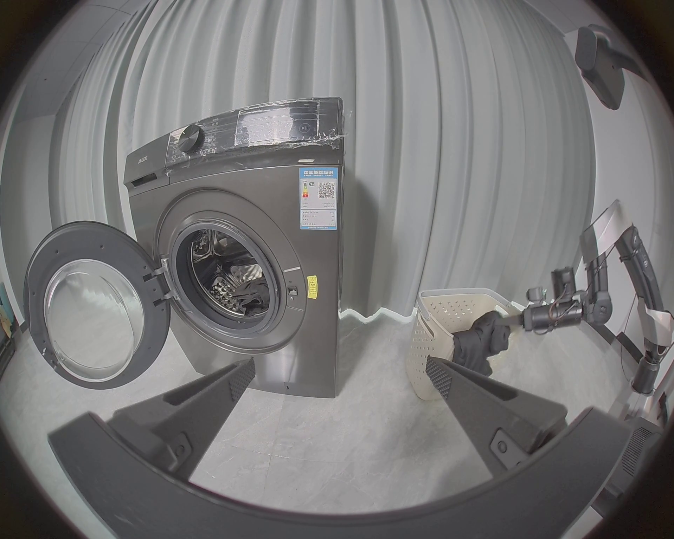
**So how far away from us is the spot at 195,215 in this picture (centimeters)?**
34.0 cm

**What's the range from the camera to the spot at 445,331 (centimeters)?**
43.9 cm

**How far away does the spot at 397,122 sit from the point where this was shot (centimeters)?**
67.0 cm

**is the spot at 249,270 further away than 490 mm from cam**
yes

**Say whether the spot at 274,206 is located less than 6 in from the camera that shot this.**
no

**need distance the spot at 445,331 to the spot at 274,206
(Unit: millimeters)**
517 mm

